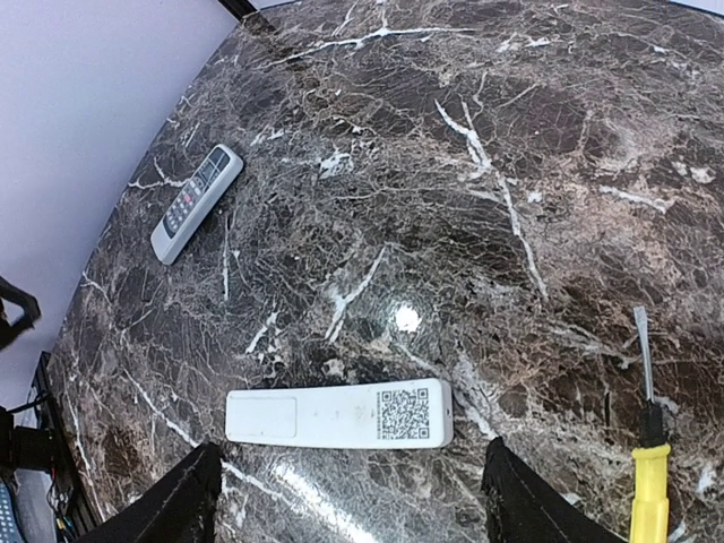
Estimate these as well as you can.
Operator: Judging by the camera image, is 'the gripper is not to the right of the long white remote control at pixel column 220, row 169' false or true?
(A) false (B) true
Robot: A
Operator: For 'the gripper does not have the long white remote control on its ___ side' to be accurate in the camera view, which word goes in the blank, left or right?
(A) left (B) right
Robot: B
